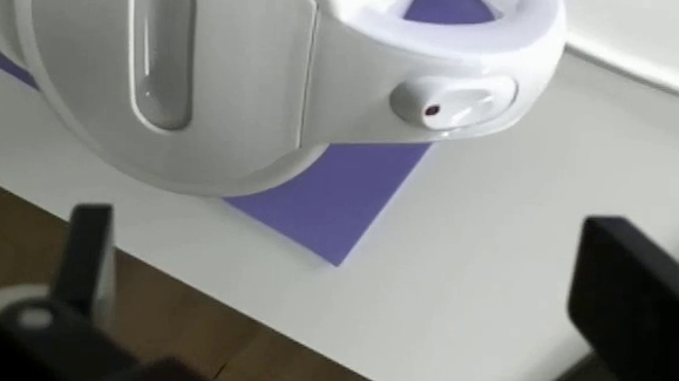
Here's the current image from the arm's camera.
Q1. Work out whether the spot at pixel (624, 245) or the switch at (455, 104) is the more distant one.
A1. the switch at (455, 104)

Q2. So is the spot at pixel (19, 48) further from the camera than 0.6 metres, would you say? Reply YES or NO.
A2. NO

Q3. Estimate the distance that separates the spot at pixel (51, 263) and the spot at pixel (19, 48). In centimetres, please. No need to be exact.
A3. 162 centimetres

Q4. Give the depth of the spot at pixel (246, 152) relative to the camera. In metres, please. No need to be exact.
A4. 0.29 metres

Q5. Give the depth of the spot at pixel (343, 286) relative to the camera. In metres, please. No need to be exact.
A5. 0.56 metres

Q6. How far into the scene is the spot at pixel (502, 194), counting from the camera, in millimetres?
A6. 493 millimetres

